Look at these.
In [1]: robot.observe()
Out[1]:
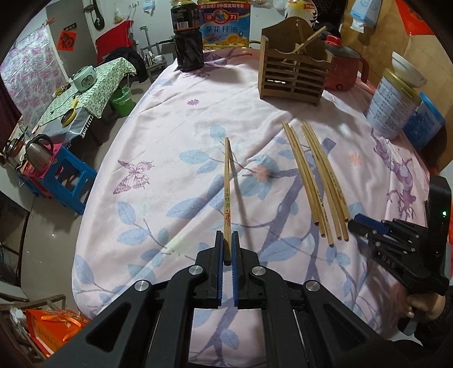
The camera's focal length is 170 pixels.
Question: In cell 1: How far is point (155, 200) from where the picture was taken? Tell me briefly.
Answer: Estimated at 22.6 centimeters.

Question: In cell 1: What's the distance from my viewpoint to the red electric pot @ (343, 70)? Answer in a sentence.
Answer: It's roughly 29.6 centimeters from the lens.

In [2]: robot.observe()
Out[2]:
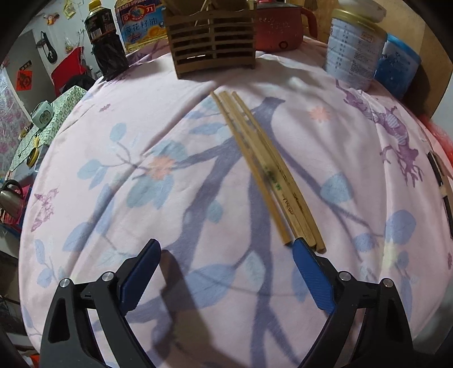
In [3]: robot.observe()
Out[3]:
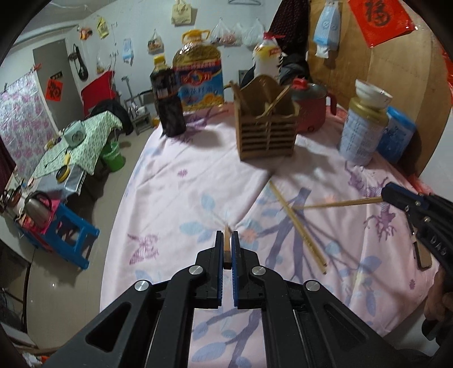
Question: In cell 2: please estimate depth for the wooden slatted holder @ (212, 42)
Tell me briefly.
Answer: 20.2 centimeters or so.

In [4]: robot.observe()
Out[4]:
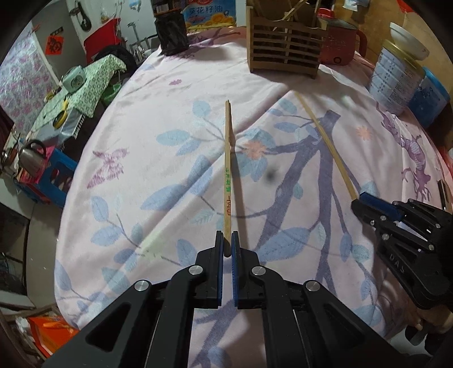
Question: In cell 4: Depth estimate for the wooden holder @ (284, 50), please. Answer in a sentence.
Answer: The camera is 22.7 centimeters from the wooden holder @ (284, 50).

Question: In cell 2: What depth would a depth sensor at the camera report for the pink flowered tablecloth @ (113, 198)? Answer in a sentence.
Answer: I'd say 13.9 centimeters.

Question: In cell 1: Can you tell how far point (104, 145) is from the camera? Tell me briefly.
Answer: Roughly 129.3 centimeters from the viewpoint.

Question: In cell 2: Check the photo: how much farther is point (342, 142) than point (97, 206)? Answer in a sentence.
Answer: The gap is 2.8 centimeters.

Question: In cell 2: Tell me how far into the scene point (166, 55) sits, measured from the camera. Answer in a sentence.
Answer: It's 32.2 centimeters away.

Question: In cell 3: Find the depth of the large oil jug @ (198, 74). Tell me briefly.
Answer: Roughly 45.1 centimeters from the viewpoint.

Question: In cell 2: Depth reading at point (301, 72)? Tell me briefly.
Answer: 25.2 centimeters from the camera.

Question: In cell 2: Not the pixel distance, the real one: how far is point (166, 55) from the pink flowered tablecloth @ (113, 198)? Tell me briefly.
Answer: roughly 40.1 centimeters

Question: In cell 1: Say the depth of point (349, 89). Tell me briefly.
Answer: 36.0 centimeters.

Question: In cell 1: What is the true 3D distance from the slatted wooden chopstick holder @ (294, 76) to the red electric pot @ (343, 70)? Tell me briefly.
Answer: Around 19.1 centimeters.

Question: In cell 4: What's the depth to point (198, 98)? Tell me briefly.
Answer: About 24.4 centimeters.

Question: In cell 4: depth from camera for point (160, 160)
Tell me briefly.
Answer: Around 19.6 centimeters.

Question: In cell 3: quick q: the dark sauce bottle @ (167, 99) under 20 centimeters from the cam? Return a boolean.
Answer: false

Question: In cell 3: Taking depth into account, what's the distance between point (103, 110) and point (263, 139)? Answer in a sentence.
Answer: I'd say 236.2 centimeters.

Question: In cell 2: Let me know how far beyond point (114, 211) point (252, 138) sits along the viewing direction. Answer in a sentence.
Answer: Point (252, 138) is farther by 3.2 centimeters.

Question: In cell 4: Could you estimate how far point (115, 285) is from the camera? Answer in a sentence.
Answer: I'd say 13.5 centimeters.

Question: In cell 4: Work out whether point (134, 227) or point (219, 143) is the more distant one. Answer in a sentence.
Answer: It would be point (219, 143).

